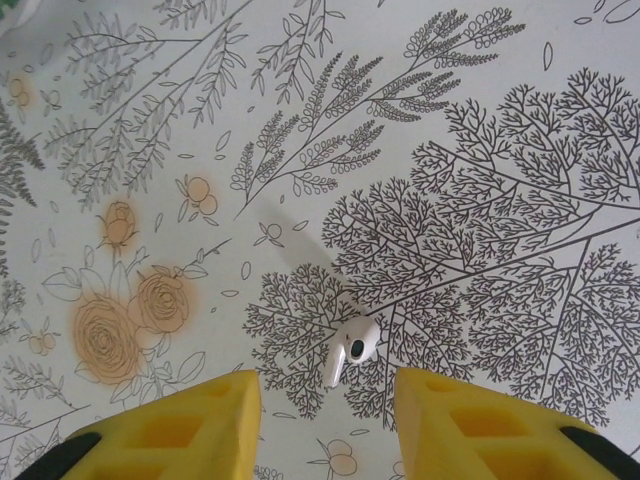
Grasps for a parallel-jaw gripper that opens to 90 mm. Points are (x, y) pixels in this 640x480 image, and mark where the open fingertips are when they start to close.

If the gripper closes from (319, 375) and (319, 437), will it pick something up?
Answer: No

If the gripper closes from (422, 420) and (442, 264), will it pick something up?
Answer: No

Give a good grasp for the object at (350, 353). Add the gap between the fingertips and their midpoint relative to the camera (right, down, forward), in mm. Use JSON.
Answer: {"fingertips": [[358, 376], [361, 290]], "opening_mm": 32, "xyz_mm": [13, 33, 137]}

